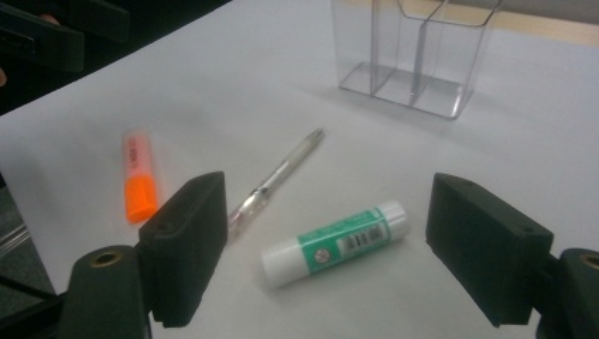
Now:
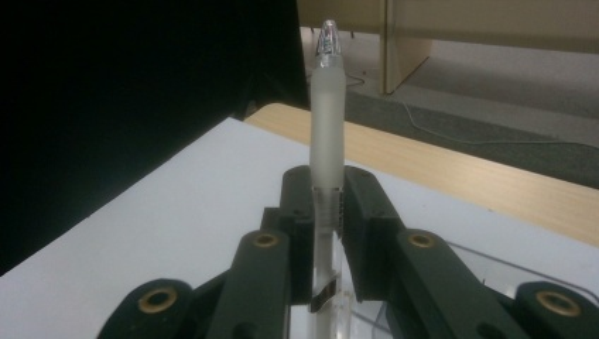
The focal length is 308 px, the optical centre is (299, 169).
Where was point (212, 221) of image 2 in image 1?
[254, 38]
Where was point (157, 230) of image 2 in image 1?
[210, 45]
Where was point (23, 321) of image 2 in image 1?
[120, 88]
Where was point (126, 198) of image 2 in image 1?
[182, 31]
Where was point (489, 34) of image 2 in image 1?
out of view
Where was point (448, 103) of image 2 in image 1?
hidden
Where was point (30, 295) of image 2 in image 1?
[120, 78]
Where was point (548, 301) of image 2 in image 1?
on the gripper
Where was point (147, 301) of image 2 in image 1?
on the gripper
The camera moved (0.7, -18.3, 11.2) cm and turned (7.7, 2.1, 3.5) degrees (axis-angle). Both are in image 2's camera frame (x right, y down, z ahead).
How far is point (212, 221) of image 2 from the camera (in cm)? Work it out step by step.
In image 1: (254, 38)
Lens distortion: small
Without the rotation = (254, 38) rotated by (-7.7, -2.1, -3.5) degrees = (238, 87)
Parallax in y = 87 - 221 = -134 px
Pixels from centre = 87 - 169 = -82 px
Depth = (focal length * move down - pixels from centre * move ahead) / parallax = (308 * (-18.3) - (-82) * 11.2) / (-134) = (-5636.4 - (-918.4)) / (-134) = -4718 / (-134) = 35.2 cm
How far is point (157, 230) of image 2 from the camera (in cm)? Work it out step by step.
In image 1: (210, 45)
Lens distortion: small
Without the rotation = (210, 45) rotated by (-7.7, -2.1, -3.5) degrees = (196, 95)
Parallax in y = 95 - 230 = -135 px
Pixels from centre = 95 - 169 = -74 px
Depth = (focal length * move down - pixels from centre * move ahead) / parallax = (308 * (-18.3) - (-74) * 11.2) / (-135) = (-5636.4 - (-828.8)) / (-135) = -4807.6 / (-135) = 35.6 cm
